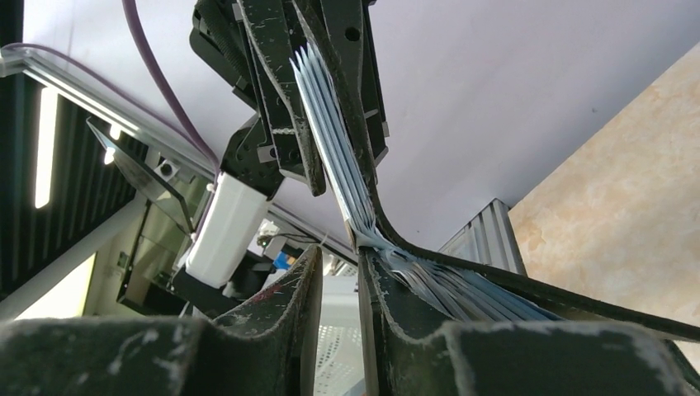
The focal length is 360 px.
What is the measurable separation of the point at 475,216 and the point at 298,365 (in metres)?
0.682

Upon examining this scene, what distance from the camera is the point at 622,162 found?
0.450 metres

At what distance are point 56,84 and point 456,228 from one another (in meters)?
0.847

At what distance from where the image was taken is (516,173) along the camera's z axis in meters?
0.644

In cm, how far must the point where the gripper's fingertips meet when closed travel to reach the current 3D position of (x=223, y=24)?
20.3

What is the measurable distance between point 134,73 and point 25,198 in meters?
2.969

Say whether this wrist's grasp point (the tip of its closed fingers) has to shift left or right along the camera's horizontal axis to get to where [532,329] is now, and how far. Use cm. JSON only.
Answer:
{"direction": "right", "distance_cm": 2.1}

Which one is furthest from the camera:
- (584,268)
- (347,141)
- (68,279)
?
(68,279)

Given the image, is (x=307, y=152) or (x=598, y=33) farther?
(x=598, y=33)

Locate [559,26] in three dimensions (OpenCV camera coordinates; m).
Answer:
(0.301, -0.250, 0.509)

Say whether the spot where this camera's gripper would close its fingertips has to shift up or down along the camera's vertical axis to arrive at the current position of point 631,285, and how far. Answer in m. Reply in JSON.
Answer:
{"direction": "down", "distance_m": 0.065}

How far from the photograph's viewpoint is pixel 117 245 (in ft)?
14.991

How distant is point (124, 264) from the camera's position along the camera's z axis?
15.319 feet

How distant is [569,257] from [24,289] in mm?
4531

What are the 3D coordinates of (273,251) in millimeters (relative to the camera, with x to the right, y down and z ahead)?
(-170, 113, 794)

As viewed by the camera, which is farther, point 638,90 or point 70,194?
point 70,194

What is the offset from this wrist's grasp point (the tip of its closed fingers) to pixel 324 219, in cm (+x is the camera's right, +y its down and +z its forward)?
(-5.1, 1.9, 62.3)

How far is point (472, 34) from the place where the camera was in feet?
1.758

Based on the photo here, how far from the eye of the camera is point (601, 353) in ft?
0.105

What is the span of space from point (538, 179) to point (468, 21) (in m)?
0.303

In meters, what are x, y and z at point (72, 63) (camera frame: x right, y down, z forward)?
(-0.546, -0.268, 0.692)

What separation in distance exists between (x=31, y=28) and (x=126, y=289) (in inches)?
195.64

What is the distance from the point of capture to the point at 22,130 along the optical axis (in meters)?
2.377

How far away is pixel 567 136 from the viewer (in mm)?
589

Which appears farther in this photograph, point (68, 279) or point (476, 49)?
point (68, 279)

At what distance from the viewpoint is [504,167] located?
642 mm

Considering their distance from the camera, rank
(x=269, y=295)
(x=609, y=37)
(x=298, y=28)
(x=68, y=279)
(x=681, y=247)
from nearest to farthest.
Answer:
(x=269, y=295) < (x=298, y=28) < (x=681, y=247) < (x=609, y=37) < (x=68, y=279)
